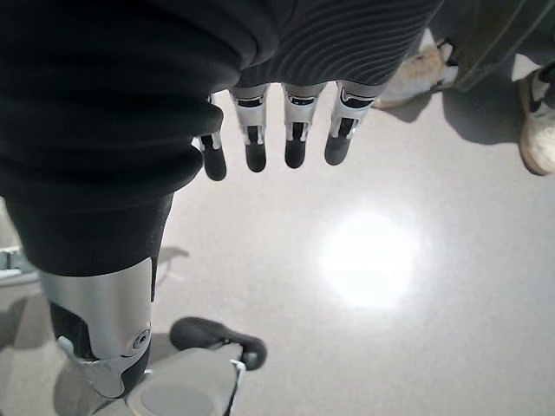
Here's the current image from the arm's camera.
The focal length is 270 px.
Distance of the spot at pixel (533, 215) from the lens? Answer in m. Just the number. 0.58
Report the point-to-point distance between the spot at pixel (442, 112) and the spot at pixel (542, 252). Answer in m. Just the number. 0.36
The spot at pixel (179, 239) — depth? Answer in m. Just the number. 0.55
